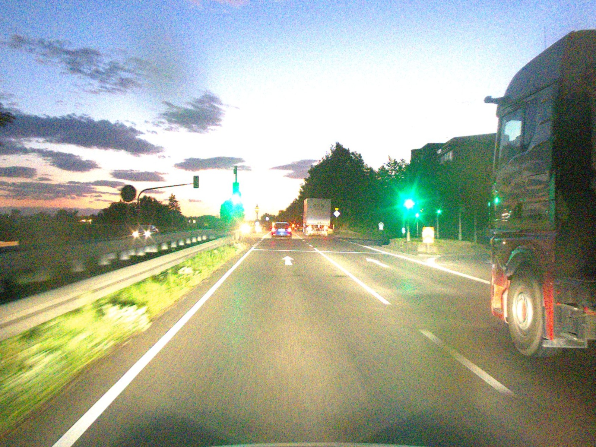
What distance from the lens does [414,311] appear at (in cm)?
1053

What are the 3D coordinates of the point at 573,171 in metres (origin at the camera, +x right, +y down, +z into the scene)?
(2.84, -0.51, 6.23)

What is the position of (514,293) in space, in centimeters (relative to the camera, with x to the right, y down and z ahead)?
(279, 85, 776)

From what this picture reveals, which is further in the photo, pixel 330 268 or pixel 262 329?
pixel 330 268

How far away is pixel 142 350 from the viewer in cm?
703

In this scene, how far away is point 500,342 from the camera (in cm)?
803

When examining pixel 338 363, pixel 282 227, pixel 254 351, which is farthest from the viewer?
pixel 282 227

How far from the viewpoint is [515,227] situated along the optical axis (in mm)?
7961

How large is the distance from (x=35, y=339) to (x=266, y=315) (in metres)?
4.27

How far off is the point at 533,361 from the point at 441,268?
46.4 ft

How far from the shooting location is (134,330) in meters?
7.98

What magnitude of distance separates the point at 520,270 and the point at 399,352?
185cm

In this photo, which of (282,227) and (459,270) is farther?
(282,227)

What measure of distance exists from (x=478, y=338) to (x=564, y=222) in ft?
7.62

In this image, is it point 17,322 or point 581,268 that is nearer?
point 17,322

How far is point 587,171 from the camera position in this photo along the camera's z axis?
239 inches

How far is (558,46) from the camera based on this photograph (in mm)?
6916

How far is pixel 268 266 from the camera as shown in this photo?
20.0m

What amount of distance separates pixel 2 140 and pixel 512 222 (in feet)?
87.0

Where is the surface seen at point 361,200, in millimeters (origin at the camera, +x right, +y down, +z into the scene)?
(7750, -2617, 73313)

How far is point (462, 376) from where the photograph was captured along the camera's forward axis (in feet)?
20.0

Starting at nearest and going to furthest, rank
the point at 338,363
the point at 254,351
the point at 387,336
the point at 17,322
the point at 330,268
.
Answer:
the point at 17,322, the point at 338,363, the point at 254,351, the point at 387,336, the point at 330,268

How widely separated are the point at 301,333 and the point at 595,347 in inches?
147
